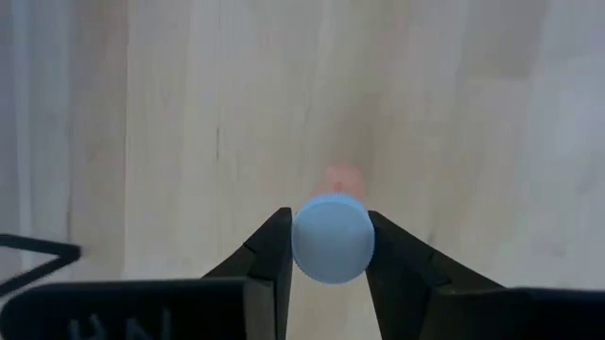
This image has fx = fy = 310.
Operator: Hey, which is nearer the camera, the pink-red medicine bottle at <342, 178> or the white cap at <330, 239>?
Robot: the white cap
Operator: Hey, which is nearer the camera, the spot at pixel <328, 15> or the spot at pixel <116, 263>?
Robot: the spot at pixel <328, 15>
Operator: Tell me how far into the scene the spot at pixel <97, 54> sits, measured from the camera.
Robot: 0.228 m
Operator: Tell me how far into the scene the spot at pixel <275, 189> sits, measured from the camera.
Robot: 0.230 m
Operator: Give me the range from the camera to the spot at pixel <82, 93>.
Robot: 0.235 m
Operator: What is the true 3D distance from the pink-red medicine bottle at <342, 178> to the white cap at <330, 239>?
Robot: 0.133 m
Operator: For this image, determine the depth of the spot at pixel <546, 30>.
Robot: 0.192 m
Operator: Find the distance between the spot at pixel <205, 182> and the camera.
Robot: 0.236 m
